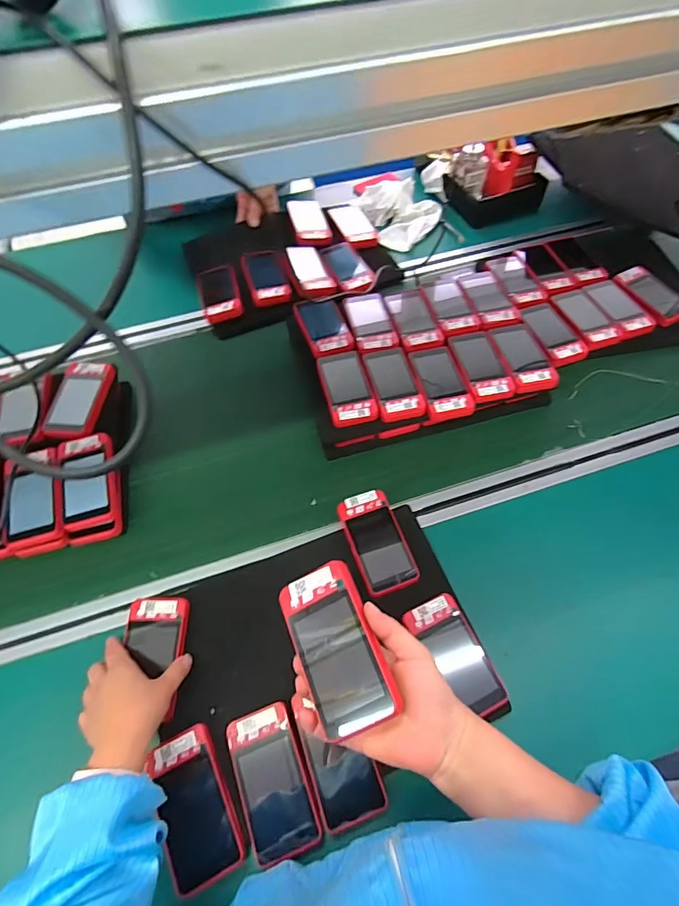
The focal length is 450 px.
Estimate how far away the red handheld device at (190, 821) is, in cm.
42.9
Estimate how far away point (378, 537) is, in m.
0.54
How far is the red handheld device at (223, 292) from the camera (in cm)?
75.2
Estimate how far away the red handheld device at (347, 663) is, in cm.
35.2
